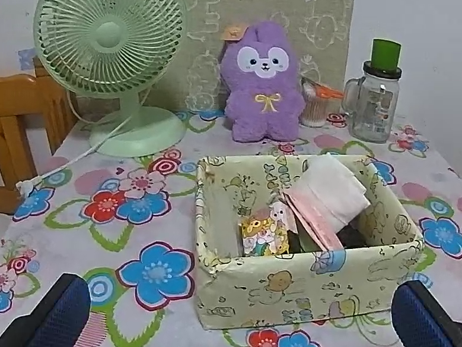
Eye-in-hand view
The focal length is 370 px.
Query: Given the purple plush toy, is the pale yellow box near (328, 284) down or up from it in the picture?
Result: down
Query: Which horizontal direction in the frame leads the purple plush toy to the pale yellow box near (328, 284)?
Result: right
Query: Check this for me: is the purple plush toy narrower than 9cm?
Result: no
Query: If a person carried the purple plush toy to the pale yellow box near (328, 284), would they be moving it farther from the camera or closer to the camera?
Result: closer
